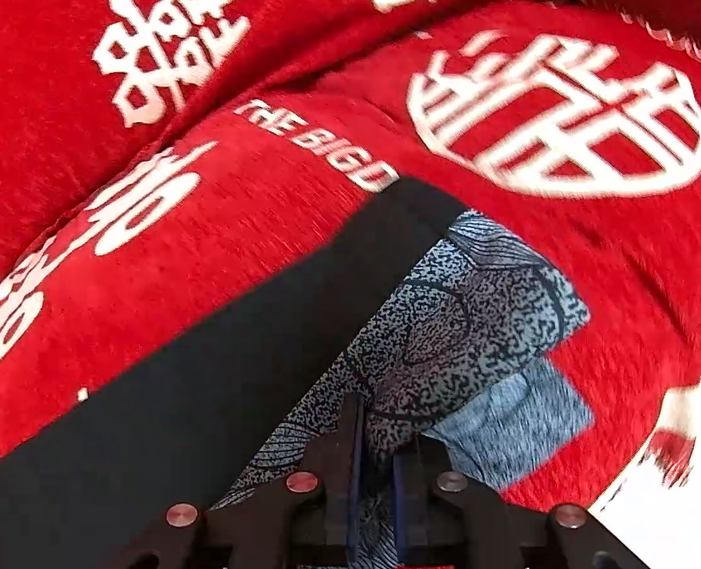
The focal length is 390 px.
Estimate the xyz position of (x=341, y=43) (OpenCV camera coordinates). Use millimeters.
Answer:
(-14, -266, 371)

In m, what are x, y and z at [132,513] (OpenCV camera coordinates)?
(-0.100, 0.099, 0.132)

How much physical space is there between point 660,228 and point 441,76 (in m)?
0.226

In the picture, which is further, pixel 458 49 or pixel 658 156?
pixel 458 49

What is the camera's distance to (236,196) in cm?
26.3

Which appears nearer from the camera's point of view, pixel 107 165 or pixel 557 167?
pixel 557 167

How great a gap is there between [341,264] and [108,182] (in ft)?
1.177

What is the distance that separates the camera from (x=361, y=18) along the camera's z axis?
358mm

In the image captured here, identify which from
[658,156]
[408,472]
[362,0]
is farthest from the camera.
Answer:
[362,0]

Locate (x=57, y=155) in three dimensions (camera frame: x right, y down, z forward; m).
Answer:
(-0.326, -0.148, 0.323)

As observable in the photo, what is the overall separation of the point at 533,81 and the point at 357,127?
15.5 cm

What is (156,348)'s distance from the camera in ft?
0.624

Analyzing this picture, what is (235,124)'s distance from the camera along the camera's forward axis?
355 mm

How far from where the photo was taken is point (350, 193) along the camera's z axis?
0.232 metres

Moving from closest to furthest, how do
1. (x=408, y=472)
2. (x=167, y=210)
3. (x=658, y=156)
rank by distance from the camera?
(x=408, y=472), (x=658, y=156), (x=167, y=210)

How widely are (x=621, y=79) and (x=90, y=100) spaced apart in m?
0.509

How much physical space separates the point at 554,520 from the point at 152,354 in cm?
19.3

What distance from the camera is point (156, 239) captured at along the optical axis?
10.28 inches

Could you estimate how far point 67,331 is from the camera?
0.230m

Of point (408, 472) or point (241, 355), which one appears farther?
point (241, 355)

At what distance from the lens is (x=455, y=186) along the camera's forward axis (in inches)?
8.92

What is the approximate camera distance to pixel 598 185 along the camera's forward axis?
19.9 centimetres

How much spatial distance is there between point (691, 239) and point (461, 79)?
0.225 meters
